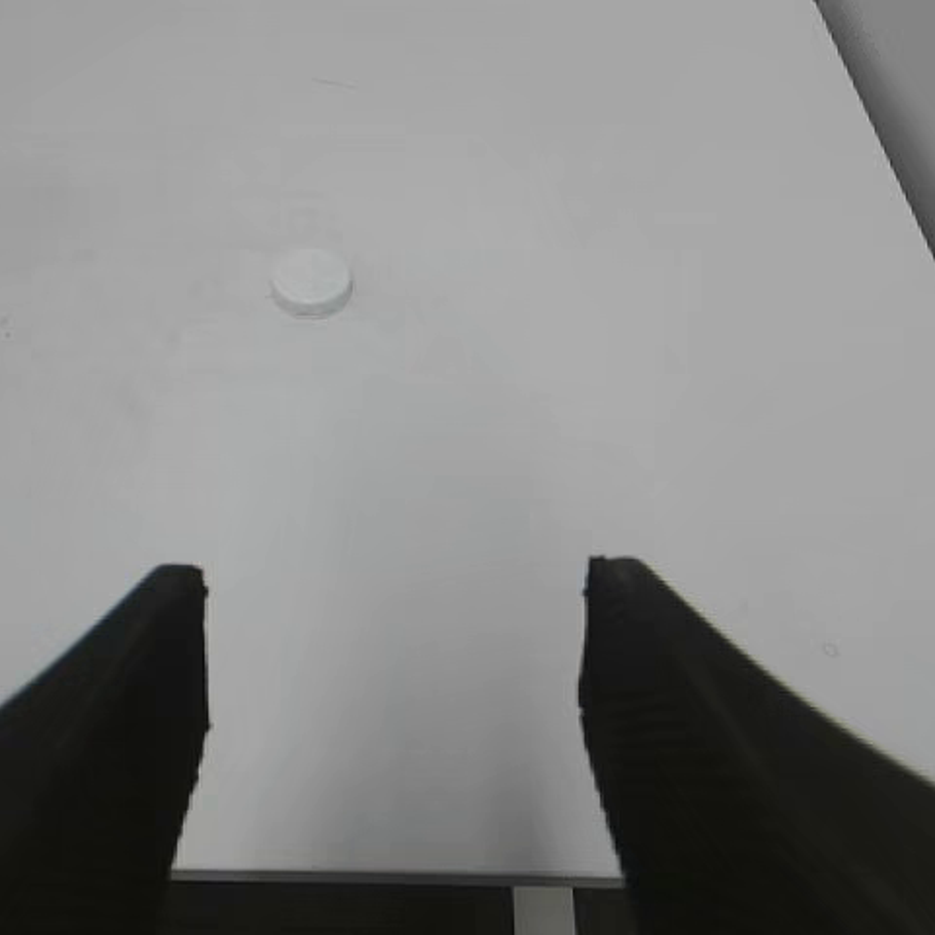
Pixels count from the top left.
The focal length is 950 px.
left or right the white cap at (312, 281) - Left
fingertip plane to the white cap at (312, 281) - 0.371 m
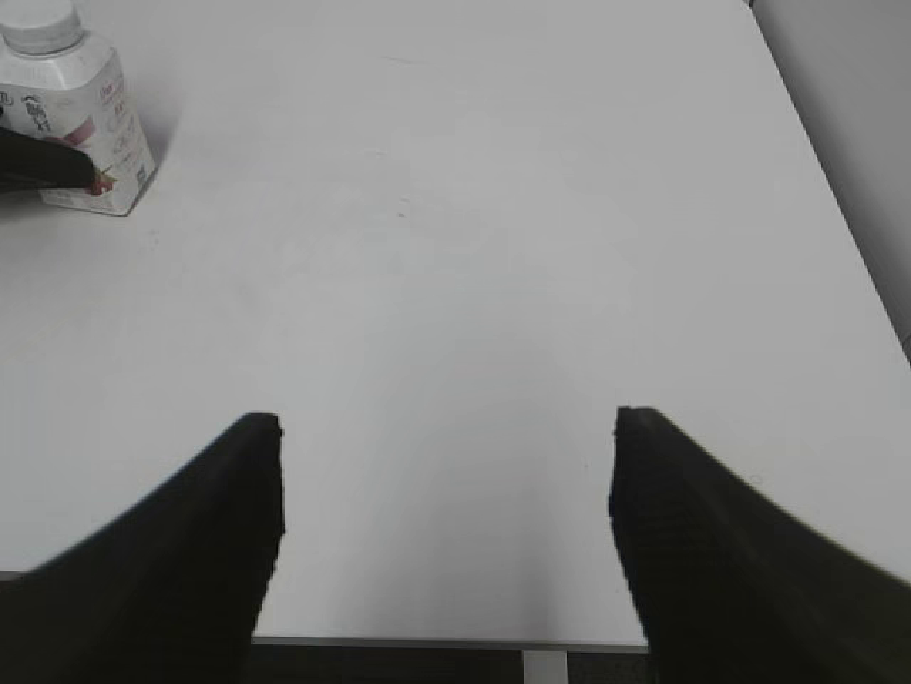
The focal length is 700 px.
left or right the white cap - Left
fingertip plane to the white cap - 0.312 m
